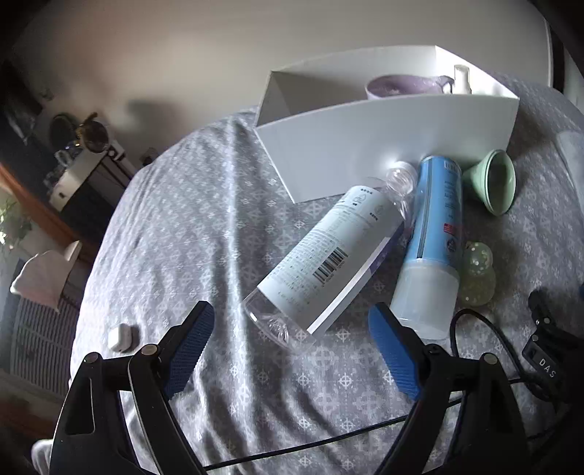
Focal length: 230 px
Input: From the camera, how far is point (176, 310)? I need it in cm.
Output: approx. 24.2 centimeters
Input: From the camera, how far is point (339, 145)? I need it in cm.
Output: approx. 19.5 centimeters
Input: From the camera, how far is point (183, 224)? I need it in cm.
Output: approx. 32.9 centimeters
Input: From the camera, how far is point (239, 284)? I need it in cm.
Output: approx. 22.0 centimeters
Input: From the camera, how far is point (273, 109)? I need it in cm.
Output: approx. 24.0 centimeters
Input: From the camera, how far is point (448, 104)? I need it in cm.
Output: approx. 13.0 centimeters
